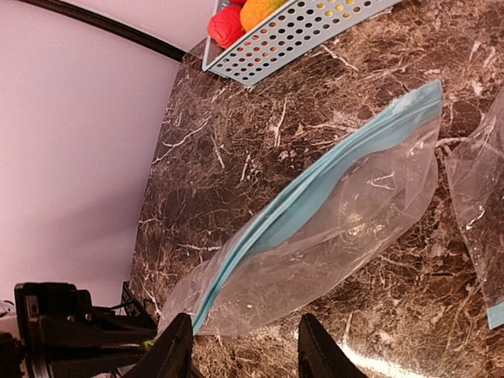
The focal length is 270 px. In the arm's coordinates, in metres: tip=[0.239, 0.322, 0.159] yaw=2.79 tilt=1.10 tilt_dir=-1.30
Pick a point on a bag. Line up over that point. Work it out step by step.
Bag: at (475, 164)
Going straight down, the gripper lands at: (386, 296)
Offset right in the picture ≈ 0.091 m
Offset up in the picture ≈ 0.083 m
Picture right, in the arm's axes = (cos(yaw), sin(yaw)) = (cos(2.79), sin(2.79)) = (-0.939, 0.344)
Picture up, in the arm's axes = (-sin(yaw), cos(yaw)) = (-0.344, -0.939)
Move = offset right × picture right + offset up × picture up = 0.091 × (-0.939, 0.344) + 0.083 × (-0.344, -0.939) = (-0.114, -0.047) m
New position = tip + move = (0.239, 0.322) + (-0.114, -0.047) = (0.125, 0.275) m
Distance to move = √((-0.114)² + (-0.047)²) = 0.123 m
Lined up before the move (within 0.02 m)? 0.123 ≥ 0.02, so no
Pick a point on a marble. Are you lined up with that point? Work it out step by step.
Marble: at (406, 316)
Going straight down, the gripper lands at: (386, 296)
Offset right in the picture ≈ 0.016 m
Offset up in the picture ≈ -0.018 m
Picture right, in the arm's axes = (cos(yaw), sin(yaw)) = (cos(2.79), sin(2.79)) = (-0.939, 0.344)
Picture up, in the arm's axes = (-sin(yaw), cos(yaw)) = (-0.344, -0.939)
Move = offset right × picture right + offset up × picture up = 0.016 × (-0.939, 0.344) + (-0.018) × (-0.344, -0.939) = (-0.009, 0.022) m
New position = tip + move = (0.239, 0.322) + (-0.009, 0.022) = (0.230, 0.344) m
Distance to move = √((-0.009)² + 0.022²) = 0.024 m
Lined up (within 0.02 m)? 0.024 ≥ 0.02, so no
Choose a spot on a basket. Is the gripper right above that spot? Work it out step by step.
Basket: at (303, 24)
Going straight down, the gripper lands at: (386, 296)
Offset right in the picture ≈ -0.015 m
Offset up in the picture ≈ 0.293 m
Picture right, in the arm's axes = (cos(yaw), sin(yaw)) = (cos(2.79), sin(2.79)) = (-0.939, 0.344)
Picture up, in the arm's axes = (-sin(yaw), cos(yaw)) = (-0.344, -0.939)
Move = offset right × picture right + offset up × picture up = -0.015 × (-0.939, 0.344) + 0.293 × (-0.344, -0.939) = (-0.087, -0.280) m
New position = tip + move = (0.239, 0.322) + (-0.087, -0.280) = (0.152, 0.042) m
Distance to move = √((-0.087)² + (-0.280)²) = 0.293 m
Lined up (within 0.02 m)? 0.293 ≥ 0.02, so no
